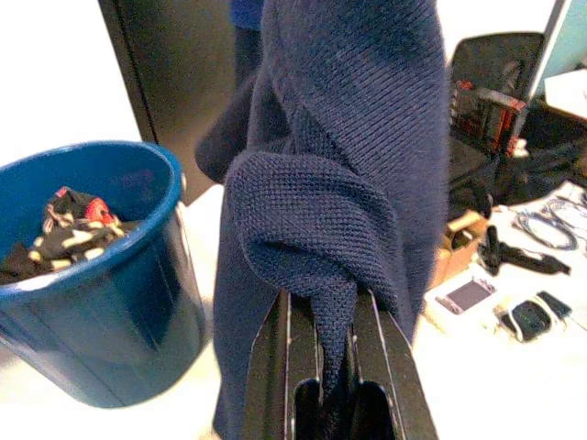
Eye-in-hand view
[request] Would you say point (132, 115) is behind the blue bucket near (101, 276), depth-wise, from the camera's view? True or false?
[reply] true
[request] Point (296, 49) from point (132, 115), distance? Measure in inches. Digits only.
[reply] 40.1
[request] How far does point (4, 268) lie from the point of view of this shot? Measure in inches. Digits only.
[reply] 16.3
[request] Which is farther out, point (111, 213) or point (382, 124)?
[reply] point (111, 213)
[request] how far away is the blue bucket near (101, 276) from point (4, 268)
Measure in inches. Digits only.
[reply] 6.1
